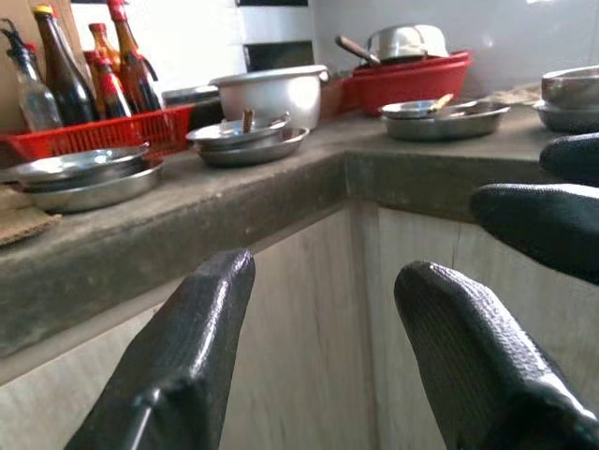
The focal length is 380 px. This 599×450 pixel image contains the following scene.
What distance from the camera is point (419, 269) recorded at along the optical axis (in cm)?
9.5

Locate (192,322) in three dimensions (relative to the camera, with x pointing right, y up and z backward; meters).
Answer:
(-0.019, -0.017, -0.066)

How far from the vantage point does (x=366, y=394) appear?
70.7 cm

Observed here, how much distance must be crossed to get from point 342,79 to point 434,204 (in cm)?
51.7

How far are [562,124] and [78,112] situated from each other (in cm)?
71.0

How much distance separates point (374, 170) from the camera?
20.36 inches

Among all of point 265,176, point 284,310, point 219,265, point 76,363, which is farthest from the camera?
point 284,310

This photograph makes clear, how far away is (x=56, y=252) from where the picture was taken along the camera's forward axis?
12.54 inches

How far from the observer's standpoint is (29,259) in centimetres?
30.7

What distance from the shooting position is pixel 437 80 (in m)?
0.748

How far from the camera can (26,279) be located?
0.996ft

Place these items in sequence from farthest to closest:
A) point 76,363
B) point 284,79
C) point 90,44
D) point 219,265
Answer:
point 90,44, point 284,79, point 76,363, point 219,265

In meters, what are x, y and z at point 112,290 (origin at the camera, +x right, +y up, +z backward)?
(-0.174, -0.060, -0.352)

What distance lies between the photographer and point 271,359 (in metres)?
0.515

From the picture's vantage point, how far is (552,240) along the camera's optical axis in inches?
4.67

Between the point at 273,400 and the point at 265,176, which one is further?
the point at 273,400

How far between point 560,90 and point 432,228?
21.4cm

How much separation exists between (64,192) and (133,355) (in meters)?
0.397

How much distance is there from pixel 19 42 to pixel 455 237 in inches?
26.91

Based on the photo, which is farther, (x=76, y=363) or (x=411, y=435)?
(x=411, y=435)

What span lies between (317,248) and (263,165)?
5.39 inches

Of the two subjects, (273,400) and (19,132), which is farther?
(19,132)

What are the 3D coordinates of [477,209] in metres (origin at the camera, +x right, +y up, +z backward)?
(0.064, 0.006, -0.138)
